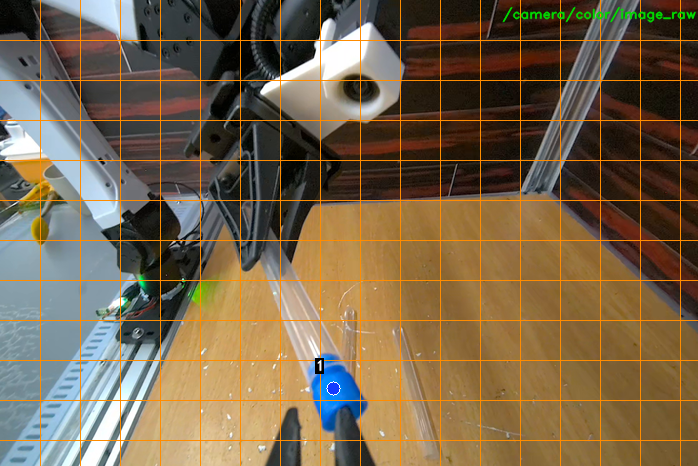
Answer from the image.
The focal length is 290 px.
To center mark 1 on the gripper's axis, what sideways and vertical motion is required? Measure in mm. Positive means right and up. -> 7, 8
